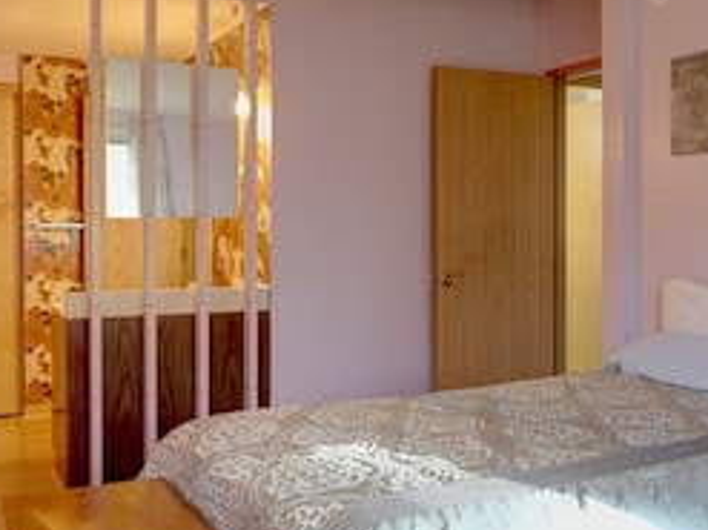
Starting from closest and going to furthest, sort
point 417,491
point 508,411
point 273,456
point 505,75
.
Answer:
point 417,491 → point 273,456 → point 508,411 → point 505,75

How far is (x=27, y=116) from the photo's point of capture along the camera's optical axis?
18.7 feet

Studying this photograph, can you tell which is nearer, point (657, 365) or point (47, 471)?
point (657, 365)

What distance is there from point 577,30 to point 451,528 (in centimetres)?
378

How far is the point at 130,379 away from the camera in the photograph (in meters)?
3.95

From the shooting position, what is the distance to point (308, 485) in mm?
1932

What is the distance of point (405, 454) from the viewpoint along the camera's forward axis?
216cm

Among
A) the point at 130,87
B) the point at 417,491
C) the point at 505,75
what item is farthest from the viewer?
the point at 505,75

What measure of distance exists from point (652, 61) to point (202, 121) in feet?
6.79

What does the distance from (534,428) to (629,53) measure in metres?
2.16

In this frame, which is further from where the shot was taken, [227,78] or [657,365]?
[227,78]

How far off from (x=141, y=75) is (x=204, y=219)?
28.1 inches

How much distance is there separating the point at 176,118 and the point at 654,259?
2279 millimetres

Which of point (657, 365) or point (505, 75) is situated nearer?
point (657, 365)

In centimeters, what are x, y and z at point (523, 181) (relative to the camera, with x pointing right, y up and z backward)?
(94, 47, -484)

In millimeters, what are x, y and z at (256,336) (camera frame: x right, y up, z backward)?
(-466, -337, -4249)

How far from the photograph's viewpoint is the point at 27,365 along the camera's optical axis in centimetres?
581

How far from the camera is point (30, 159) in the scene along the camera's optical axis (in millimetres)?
5738

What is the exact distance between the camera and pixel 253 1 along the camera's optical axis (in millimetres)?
4069

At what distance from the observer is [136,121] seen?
4.01m

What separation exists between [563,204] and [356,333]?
1.46 m

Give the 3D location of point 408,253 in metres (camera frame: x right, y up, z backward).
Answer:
(0.29, 0.07, -4.67)

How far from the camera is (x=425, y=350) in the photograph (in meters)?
4.73
